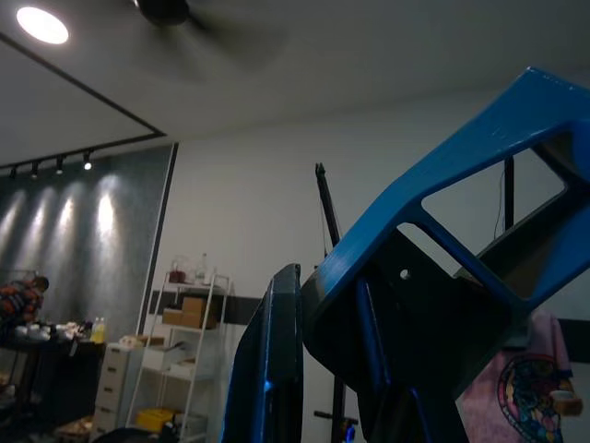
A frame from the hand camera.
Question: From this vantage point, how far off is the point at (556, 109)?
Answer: 8.9 centimetres.

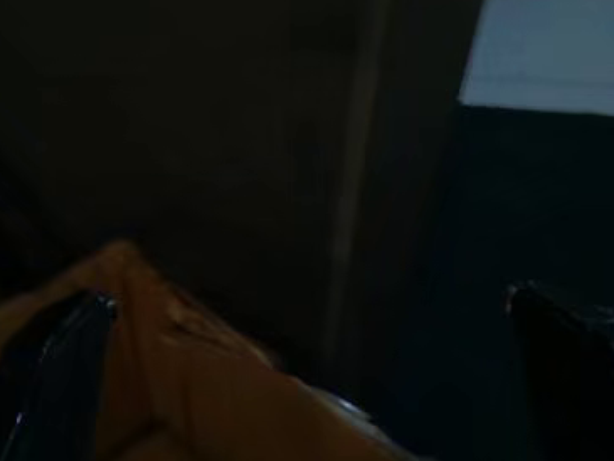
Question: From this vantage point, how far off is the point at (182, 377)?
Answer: 42.3 centimetres.

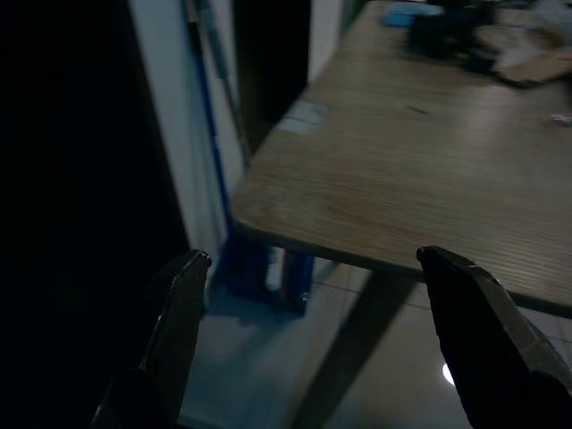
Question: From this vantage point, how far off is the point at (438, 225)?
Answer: 20.4 centimetres.

